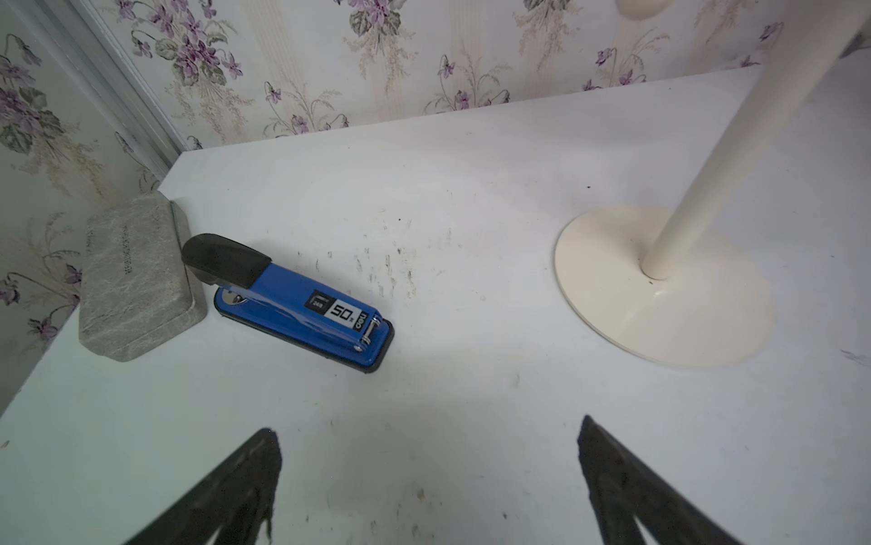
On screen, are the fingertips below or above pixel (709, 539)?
In the 2D image, the fingertips are above pixel (709, 539).
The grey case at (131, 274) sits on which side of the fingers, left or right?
Left for the grey case.
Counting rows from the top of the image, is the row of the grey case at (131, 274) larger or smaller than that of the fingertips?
The row number is smaller for the grey case at (131, 274).
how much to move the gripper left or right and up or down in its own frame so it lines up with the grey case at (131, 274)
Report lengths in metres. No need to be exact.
You'd move 0.23 meters left and 0.02 meters down.
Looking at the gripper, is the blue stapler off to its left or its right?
That's left.
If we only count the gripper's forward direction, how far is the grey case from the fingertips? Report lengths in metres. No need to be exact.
About 0.15 meters.
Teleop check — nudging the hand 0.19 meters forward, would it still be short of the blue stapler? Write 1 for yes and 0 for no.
0
